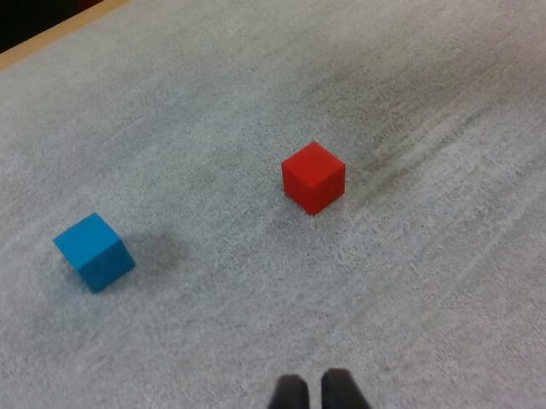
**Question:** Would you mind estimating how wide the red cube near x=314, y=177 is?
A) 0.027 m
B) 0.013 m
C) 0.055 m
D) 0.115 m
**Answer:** C

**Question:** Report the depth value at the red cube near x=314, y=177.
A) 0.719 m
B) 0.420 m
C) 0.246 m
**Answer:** B

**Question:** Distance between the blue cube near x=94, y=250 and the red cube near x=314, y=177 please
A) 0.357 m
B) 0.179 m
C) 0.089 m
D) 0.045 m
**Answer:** B

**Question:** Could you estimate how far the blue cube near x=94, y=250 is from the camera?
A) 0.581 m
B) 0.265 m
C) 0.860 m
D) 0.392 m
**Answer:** D

